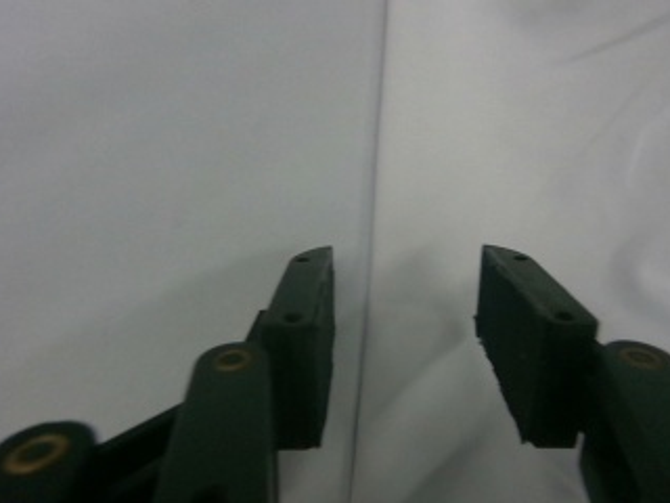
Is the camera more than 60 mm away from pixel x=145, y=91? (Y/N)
Y

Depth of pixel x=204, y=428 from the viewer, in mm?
Looks like 53 mm.

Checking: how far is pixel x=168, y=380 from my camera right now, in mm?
I'd estimate 104 mm.

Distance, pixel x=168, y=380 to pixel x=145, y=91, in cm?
Roughly 7.5 cm in a straight line.

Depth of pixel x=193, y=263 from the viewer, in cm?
The depth is 11.3 cm.

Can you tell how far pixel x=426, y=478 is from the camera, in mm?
It's roughly 102 mm from the lens.

